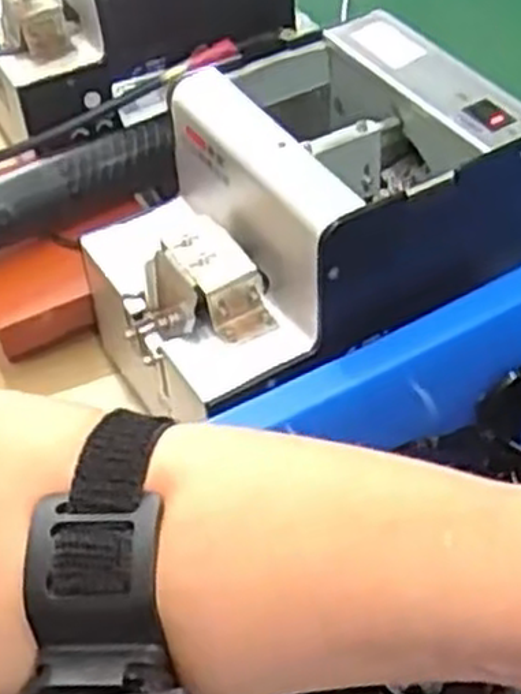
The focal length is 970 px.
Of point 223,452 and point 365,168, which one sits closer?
point 223,452

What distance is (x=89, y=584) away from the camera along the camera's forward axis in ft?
0.851

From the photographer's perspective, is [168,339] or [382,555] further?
[168,339]

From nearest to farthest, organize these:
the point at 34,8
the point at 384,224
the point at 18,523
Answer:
the point at 18,523, the point at 384,224, the point at 34,8

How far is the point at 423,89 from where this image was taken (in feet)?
1.412

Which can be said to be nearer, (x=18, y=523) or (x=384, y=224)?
(x=18, y=523)

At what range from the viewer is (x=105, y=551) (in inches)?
10.28

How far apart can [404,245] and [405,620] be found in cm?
19.0

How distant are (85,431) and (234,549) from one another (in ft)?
0.208

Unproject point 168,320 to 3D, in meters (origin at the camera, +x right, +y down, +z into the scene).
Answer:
(-0.039, -0.012, 0.419)

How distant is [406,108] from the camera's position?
1.429ft

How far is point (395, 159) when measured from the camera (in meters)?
0.477

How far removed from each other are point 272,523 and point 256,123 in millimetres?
208

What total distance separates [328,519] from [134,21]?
39.6 cm

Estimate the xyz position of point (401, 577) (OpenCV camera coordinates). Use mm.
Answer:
(36, 58, 245)

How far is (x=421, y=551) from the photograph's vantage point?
0.245 metres

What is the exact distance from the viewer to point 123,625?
0.865ft

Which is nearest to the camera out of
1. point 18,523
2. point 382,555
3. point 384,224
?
point 382,555

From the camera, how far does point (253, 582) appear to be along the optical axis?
0.829 ft

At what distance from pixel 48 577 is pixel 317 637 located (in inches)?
2.87

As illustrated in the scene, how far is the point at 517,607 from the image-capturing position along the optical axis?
0.776ft

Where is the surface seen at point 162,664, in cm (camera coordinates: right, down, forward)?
(-2.6, 8.6, 26.7)

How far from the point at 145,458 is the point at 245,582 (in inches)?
1.95
